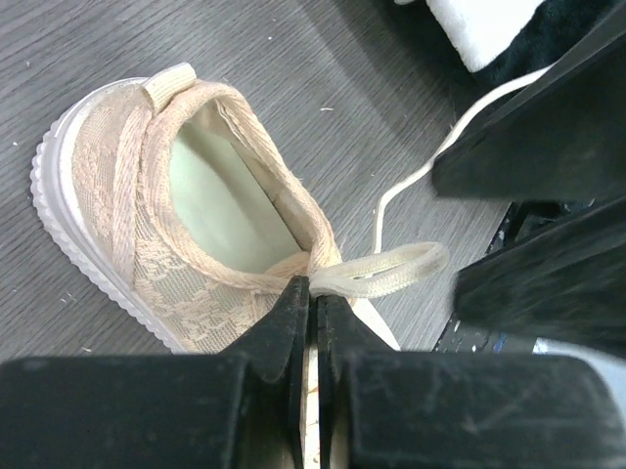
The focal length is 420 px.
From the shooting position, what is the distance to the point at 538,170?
13.1 centimetres

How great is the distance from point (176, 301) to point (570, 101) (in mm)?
130

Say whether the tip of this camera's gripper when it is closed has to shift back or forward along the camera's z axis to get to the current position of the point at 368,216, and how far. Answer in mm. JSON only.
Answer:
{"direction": "forward", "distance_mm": 120}

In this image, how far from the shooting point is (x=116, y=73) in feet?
0.607

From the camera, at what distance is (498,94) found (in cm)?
25.1

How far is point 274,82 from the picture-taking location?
0.233 m

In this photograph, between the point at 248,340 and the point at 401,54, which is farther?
the point at 401,54

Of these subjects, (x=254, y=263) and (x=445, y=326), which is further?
(x=445, y=326)

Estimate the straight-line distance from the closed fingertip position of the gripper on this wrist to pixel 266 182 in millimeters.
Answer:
40

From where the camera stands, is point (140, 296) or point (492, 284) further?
point (140, 296)

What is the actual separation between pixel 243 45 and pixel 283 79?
2.8 centimetres

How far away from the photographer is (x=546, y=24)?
23.5cm

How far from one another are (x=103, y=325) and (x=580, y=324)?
170 millimetres

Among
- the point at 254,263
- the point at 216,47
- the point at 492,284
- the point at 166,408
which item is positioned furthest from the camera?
the point at 216,47

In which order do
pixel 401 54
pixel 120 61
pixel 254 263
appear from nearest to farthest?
pixel 254 263
pixel 120 61
pixel 401 54

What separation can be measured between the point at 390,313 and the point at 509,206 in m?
0.173

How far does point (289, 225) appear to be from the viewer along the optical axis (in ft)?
0.493

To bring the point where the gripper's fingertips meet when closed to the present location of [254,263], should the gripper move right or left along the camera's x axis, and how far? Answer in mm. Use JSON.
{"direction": "left", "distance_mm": 20}

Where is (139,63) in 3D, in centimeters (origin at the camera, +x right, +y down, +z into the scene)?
(-7.8, -7.7, 19.1)

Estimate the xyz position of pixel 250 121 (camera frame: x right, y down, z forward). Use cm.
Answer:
(-1.9, -3.4, 12.8)

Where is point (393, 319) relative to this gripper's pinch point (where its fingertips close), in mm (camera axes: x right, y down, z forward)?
(54, 37, 128)

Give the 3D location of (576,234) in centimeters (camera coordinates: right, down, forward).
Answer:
(4.9, 0.0, 7.7)

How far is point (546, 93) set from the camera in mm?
117

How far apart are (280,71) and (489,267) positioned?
0.610 ft

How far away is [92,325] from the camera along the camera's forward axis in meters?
0.173

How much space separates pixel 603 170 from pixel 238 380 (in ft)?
0.453

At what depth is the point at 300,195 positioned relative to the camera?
14.2 centimetres
